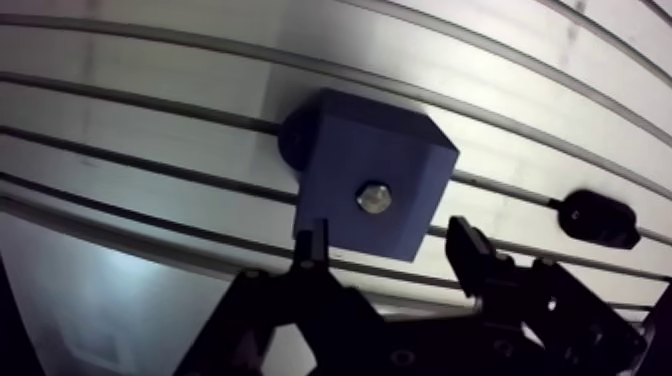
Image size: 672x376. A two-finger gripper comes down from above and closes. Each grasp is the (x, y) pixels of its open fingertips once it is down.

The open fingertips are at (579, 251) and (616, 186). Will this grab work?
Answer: Yes

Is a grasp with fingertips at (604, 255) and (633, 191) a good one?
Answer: Yes

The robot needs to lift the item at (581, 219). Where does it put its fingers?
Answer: [[585, 247], [611, 190]]

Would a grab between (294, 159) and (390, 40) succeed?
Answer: No

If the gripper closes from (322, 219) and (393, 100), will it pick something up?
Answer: Yes

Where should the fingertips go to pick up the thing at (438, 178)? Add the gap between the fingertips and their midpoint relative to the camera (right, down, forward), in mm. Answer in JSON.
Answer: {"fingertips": [[329, 226], [386, 98]], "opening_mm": 88, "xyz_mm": [21, -15, 227]}

